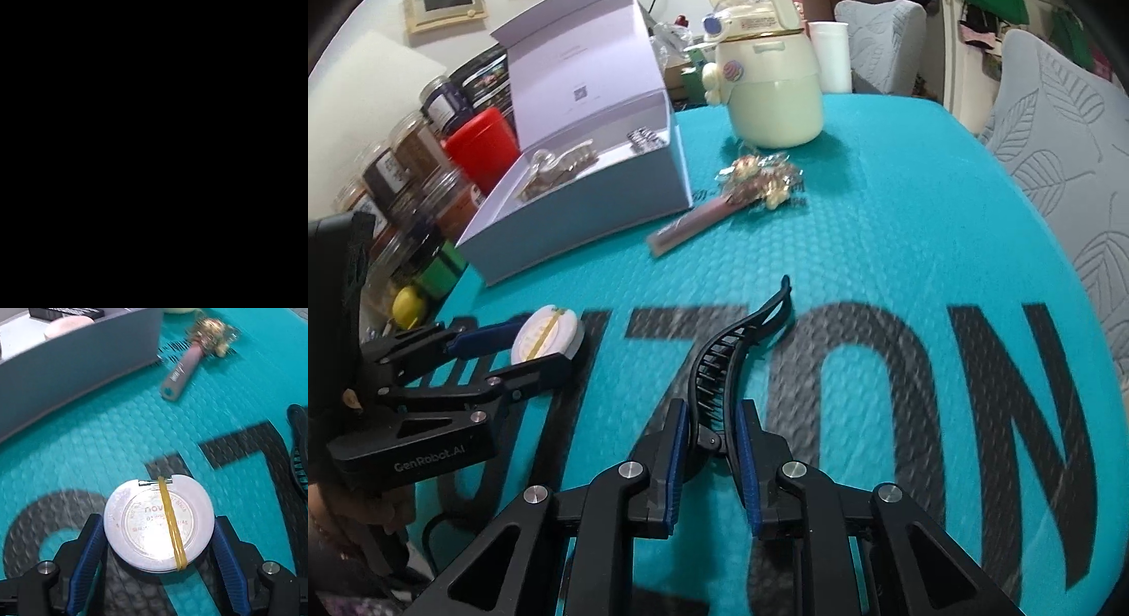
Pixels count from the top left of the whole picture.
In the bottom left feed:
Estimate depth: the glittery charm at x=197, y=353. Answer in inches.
Around 8.0 inches.
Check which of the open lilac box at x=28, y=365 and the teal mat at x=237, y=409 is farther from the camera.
the teal mat
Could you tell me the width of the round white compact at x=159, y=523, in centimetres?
It's about 5.2 centimetres across.
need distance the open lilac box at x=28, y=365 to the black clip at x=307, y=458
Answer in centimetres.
Roughly 18.9 centimetres in a straight line.
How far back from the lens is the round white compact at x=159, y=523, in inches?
Looks like 4.4 inches.
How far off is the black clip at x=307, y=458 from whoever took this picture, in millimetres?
About 141 millimetres.
